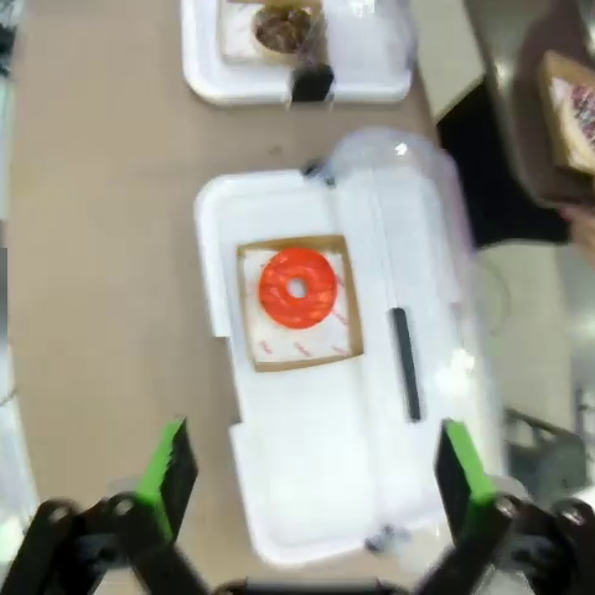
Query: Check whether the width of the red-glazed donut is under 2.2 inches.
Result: No.
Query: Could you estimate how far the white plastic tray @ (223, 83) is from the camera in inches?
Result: Around 20.1 inches.
